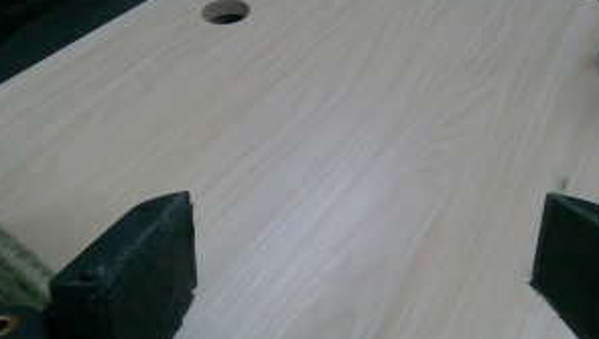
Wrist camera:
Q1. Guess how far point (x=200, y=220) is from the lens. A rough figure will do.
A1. Looks like 30 cm.

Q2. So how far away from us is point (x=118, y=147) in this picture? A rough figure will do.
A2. Somewhere near 35 cm.

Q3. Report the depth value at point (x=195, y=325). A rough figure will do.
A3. About 26 cm from the camera.

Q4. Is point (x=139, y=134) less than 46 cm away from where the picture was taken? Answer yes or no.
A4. yes

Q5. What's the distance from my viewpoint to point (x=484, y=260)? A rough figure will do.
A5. Close to 27 cm.

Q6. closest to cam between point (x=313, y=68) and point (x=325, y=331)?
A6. That's point (x=325, y=331).

